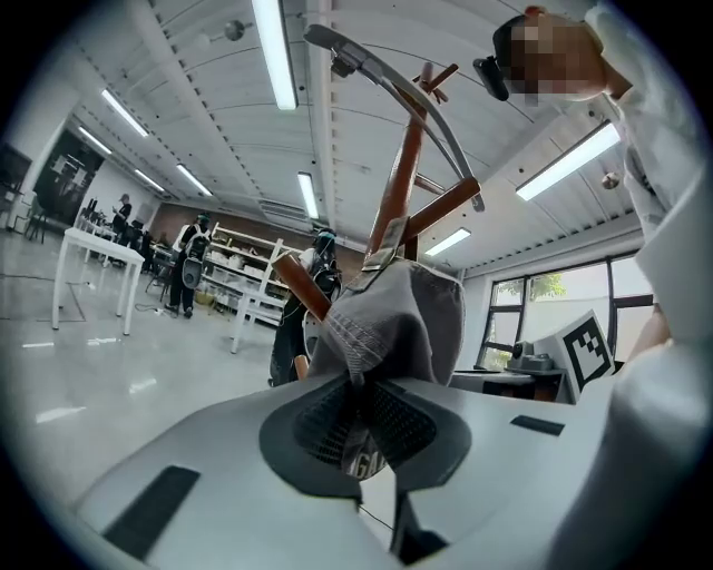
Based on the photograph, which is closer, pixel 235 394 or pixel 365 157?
pixel 235 394

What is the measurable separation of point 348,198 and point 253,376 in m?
3.143

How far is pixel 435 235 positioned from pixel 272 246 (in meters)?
3.711

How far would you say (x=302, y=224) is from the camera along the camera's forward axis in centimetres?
398.6

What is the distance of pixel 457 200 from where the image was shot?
4.41 inches

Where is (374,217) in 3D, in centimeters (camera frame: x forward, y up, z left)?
(336.6, 141.5, -37.9)

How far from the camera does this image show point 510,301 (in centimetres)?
286.8

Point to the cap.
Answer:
(390, 317)

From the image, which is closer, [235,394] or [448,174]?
[235,394]

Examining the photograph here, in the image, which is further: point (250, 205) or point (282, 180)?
point (250, 205)

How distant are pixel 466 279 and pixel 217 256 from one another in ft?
21.016

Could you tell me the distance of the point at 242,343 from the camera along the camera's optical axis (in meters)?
2.091

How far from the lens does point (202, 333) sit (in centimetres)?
174.7

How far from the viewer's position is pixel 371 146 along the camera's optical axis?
1.753 metres

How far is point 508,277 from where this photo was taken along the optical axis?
2.965 meters

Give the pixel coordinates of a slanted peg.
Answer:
(300,287)

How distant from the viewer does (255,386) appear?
50.21 inches

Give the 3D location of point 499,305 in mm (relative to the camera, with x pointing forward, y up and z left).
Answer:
(3156, -469, -3261)

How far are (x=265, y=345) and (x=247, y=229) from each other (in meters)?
3.377
